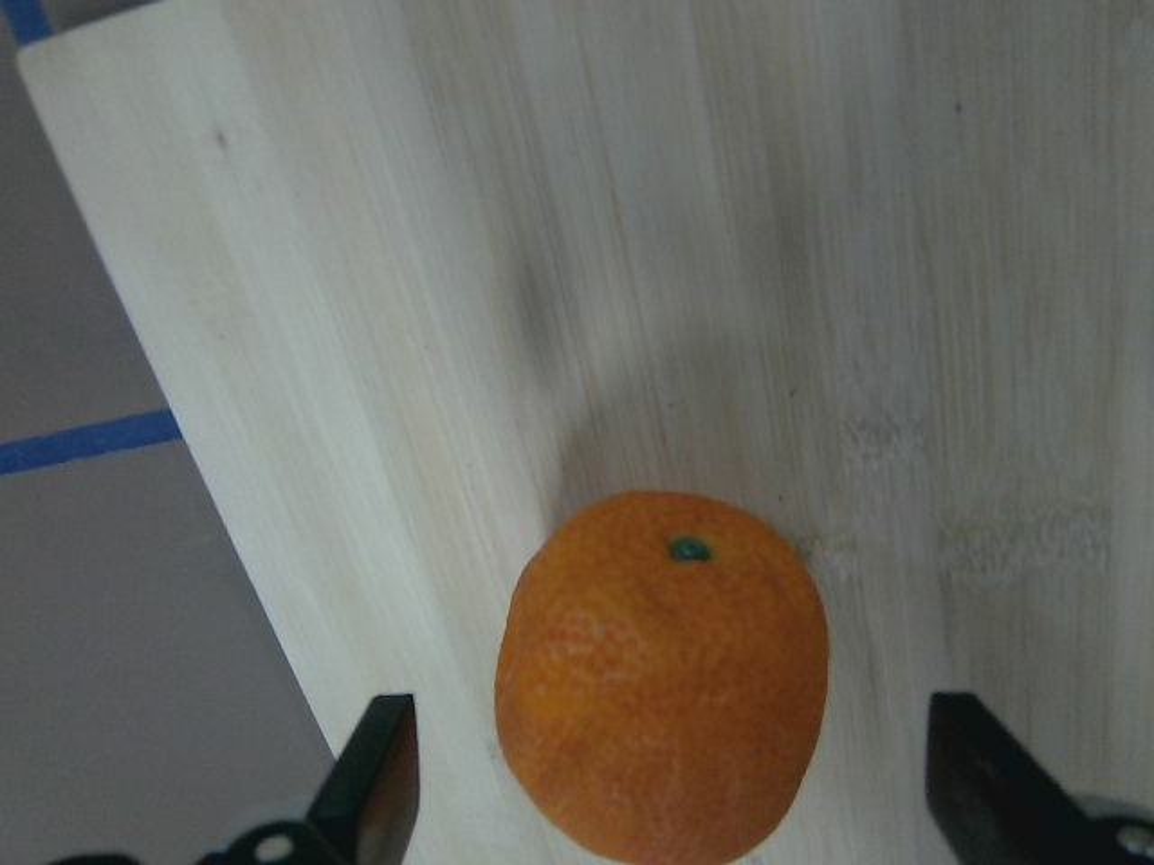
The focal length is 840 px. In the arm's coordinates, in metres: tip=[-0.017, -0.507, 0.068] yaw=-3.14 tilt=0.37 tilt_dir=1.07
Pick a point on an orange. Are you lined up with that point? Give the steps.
Orange: at (662, 662)
Going straight down, the gripper lands at: (650, 711)
Error right in the picture ~ 0.002 m
Error up in the picture ~ 0.007 m
Picture right, in the arm's axes = (cos(yaw), sin(yaw)) = (cos(-3.14), sin(-3.14)) = (-1.000, -0.002)
Picture up, in the arm's axes = (-sin(yaw), cos(yaw)) = (0.002, -1.000)
Move = error right * picture right + error up * picture up = 0.002 * (-1.000, -0.002) + 0.007 * (0.002, -1.000) = (-0.002, -0.007) m
Target = tip + move = (-0.017, -0.507) + (-0.002, -0.007) = (-0.019, -0.514) m
Length of the move = sqrt((-0.002)**2 + (-0.007)**2) = 0.007 m
Lined up (within 0.02 m)? 0.007 < 0.02, so yes
